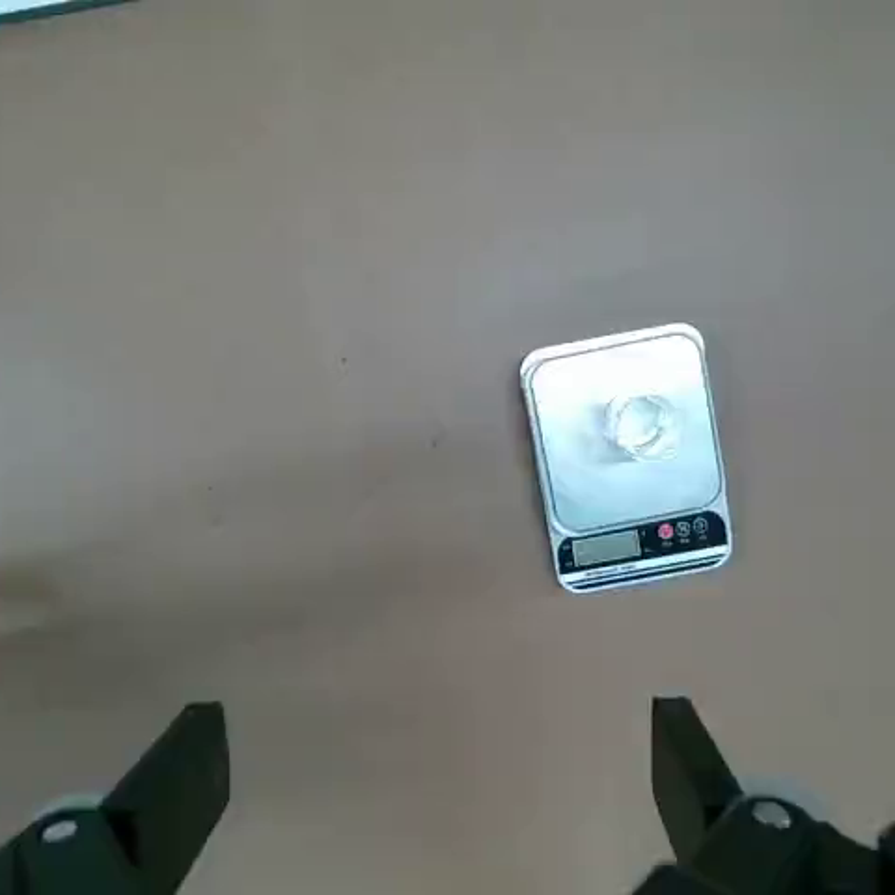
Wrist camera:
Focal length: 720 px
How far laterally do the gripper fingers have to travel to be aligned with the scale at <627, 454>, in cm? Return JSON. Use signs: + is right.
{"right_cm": 11.8}
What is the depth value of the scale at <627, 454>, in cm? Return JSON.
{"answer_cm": 56.8}
